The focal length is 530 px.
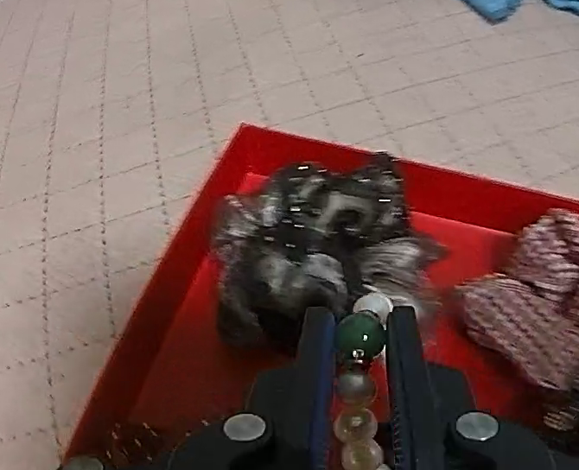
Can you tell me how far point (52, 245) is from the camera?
0.860 ft

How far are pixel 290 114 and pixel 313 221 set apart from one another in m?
0.14

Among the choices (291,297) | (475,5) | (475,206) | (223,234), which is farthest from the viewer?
(475,5)

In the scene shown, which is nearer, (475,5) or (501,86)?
(501,86)

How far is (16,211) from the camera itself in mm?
278

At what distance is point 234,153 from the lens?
254 millimetres

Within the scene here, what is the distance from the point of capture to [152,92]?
1.115 ft

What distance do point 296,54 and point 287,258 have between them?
214 millimetres

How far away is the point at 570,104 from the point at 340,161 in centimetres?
19.5

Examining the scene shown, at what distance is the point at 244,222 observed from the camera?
0.697 feet

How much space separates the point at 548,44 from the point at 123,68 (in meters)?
0.34

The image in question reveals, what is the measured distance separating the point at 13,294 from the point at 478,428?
9.35 inches

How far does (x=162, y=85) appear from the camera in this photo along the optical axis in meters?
0.34

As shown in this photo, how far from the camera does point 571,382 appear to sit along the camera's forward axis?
175 millimetres

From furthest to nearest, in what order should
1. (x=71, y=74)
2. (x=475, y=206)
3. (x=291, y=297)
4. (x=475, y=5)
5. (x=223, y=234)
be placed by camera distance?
(x=475, y=5), (x=71, y=74), (x=475, y=206), (x=223, y=234), (x=291, y=297)

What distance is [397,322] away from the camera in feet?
0.37

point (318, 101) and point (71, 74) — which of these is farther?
point (71, 74)

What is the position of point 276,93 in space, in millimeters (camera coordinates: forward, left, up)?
(333, 9, 90)

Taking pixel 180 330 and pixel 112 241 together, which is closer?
pixel 180 330

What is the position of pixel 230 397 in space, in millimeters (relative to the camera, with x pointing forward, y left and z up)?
(206, 25, -66)

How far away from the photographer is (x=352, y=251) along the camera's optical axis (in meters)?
0.21

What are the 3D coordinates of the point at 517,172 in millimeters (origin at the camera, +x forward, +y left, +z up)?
(287, -132, 35)

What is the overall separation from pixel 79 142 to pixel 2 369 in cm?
15.2
